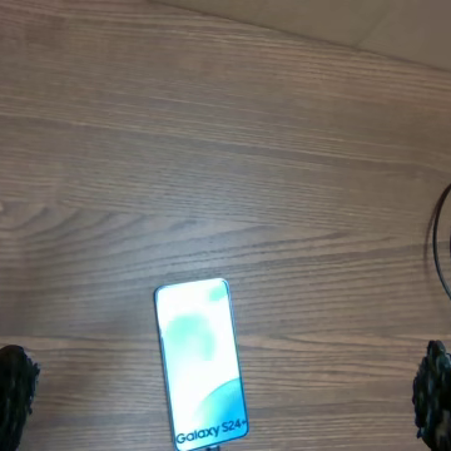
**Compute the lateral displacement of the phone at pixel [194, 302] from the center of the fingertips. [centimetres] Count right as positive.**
-3.6

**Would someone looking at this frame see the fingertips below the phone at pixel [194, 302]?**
yes

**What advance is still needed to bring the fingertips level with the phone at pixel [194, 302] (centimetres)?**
26.6

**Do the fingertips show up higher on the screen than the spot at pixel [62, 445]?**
yes

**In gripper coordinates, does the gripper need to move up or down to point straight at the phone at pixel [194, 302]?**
down

